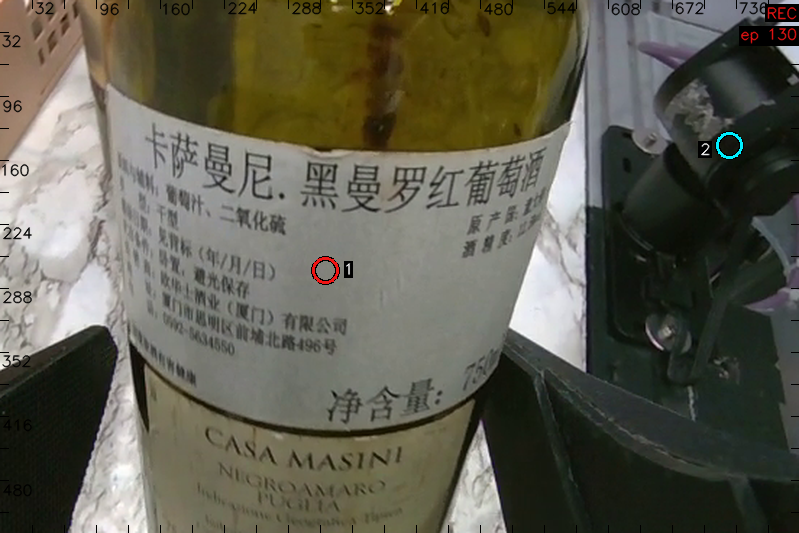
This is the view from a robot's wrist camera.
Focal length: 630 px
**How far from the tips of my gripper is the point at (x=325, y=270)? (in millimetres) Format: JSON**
{"value_mm": 73}

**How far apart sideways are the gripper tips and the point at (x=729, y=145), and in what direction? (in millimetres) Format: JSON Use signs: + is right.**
{"right_mm": 225}

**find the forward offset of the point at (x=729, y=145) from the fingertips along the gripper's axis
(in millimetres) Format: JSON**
{"value_mm": 175}

